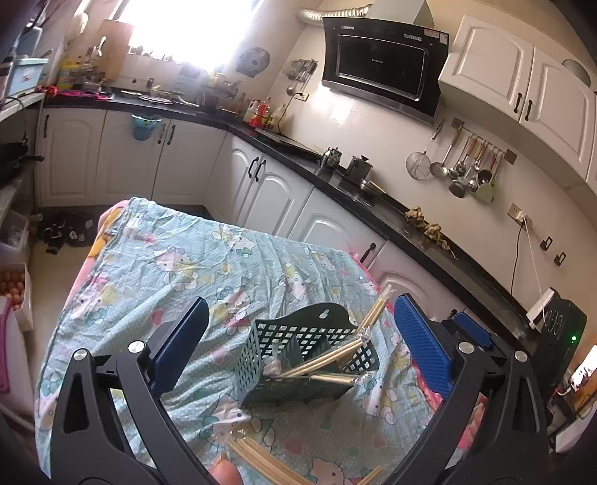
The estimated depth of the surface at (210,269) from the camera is 455 mm.
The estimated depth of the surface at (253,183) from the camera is 1238 mm.
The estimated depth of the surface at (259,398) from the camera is 248 mm.
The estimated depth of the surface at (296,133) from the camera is 1708 mm.
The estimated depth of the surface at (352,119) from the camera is 1404 mm.
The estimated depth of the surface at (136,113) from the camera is 869 mm.
